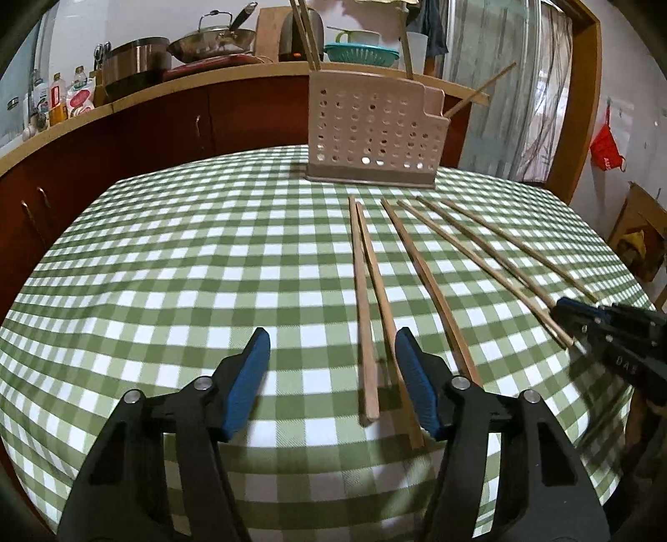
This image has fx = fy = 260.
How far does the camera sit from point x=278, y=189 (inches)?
Roughly 11.8 in from the viewpoint.
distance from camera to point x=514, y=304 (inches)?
The camera is 6.8 in from point x=514, y=304.
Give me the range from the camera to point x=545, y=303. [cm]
The depth is 17.4 cm.
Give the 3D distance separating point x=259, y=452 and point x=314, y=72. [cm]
That's roughly 33.3 cm.
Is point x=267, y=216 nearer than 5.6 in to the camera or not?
No
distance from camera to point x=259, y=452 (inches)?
Point x=259, y=452 sits about 3.7 in away.
